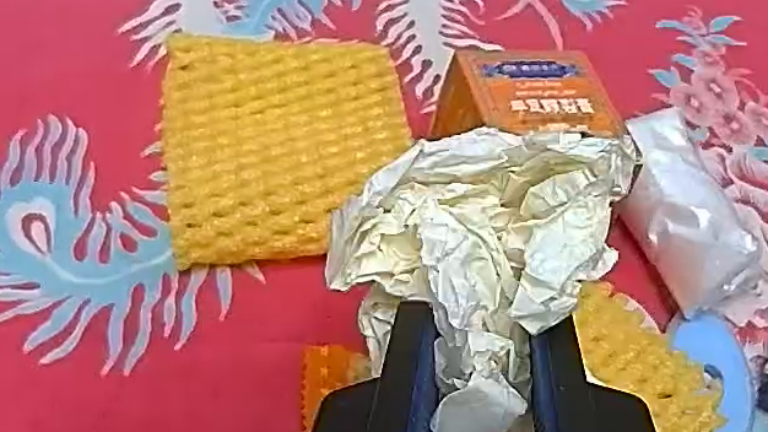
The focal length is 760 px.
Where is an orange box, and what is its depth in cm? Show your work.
Pixel: (504, 91)
Endpoints: (441, 93), (606, 92)
Size in pixels = sqrt((606 - 441)^2 + (93 - 92)^2) = 165 px
Physical size ≈ 4.9 cm
Distance = focal length * physical size / size in pixels = 760 * 4.9 / 165 = 22.6 cm
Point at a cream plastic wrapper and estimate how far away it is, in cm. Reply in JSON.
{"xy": [491, 223], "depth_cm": 12.6}
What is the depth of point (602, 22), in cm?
33.7
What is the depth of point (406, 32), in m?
0.295
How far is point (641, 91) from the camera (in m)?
0.306
